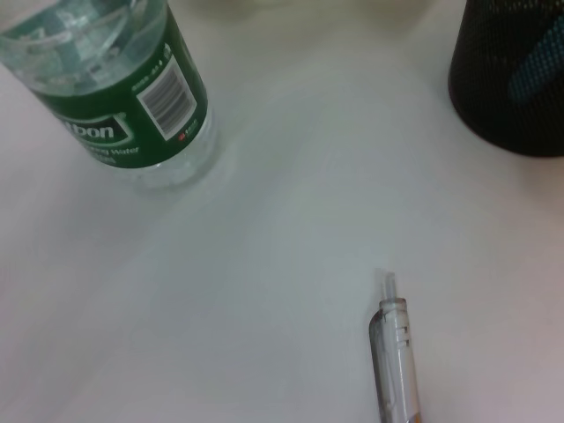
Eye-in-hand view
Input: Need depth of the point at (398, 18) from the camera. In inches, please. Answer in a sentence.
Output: The point at (398, 18) is at a depth of 10.8 in.
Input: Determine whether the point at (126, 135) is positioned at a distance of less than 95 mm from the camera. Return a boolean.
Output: False
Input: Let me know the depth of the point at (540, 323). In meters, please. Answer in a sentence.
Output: From the lens, the point at (540, 323) is about 0.208 m away.
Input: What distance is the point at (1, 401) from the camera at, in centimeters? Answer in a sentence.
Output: From the lens, the point at (1, 401) is about 21.9 cm away.
